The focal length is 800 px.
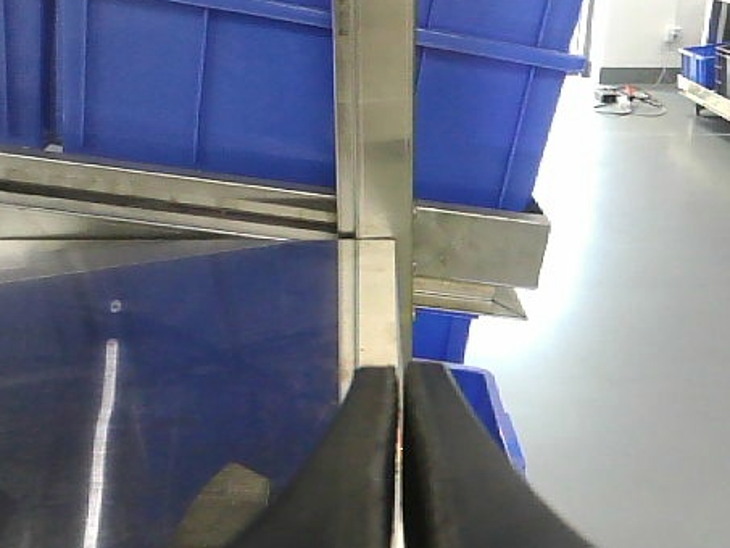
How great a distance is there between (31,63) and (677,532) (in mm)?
1359

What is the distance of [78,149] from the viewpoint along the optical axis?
0.742 meters

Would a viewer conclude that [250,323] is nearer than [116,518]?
No

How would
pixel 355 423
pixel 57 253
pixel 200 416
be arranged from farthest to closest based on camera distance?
pixel 57 253, pixel 200 416, pixel 355 423

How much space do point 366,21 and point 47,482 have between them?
15.13 inches

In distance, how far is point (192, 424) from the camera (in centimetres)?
43.2

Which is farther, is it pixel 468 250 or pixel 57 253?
pixel 468 250

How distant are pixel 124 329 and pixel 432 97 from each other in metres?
0.345

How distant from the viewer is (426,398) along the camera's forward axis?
0.105 meters

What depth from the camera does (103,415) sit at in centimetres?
44.2

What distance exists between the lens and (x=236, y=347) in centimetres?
50.6

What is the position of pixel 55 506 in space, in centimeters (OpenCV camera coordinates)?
(-13.8, 10.4, 37.6)

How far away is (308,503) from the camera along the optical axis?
0.082 metres

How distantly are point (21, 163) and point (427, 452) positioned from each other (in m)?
0.682

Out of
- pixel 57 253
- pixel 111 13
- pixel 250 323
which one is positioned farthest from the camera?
pixel 111 13

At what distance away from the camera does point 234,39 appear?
0.692m

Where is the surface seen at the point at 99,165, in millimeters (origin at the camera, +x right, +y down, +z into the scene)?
(-228, -94, 698)

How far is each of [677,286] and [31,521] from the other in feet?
7.823

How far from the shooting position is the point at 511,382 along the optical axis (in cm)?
197.6

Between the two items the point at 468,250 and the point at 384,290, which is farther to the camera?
the point at 468,250

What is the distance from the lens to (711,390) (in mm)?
1946

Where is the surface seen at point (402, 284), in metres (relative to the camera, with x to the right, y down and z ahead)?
(0.031, 0.009, 0.664)

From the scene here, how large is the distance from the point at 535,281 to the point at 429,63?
223 mm
